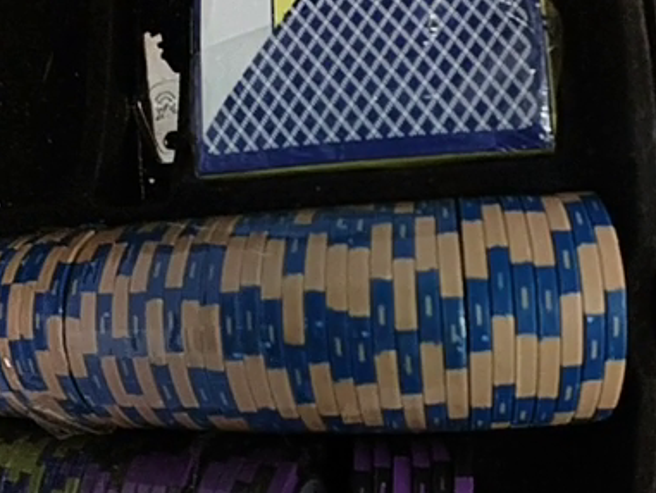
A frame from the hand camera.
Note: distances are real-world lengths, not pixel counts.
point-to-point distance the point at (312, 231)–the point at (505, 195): 3.2 centimeters.
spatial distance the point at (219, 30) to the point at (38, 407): 7.9 centimeters.
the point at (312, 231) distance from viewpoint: 9.1 centimeters.
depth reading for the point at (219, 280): 9.0 centimeters.
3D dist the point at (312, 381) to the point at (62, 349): 4.5 centimeters.
